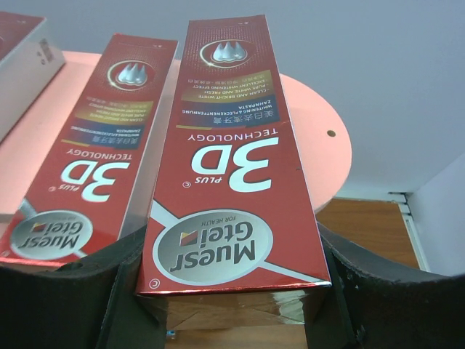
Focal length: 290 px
Straight-line distance, gripper fingertips to the red carton at pixel (233, 234) (cm)? Approximately 5.7 cm.
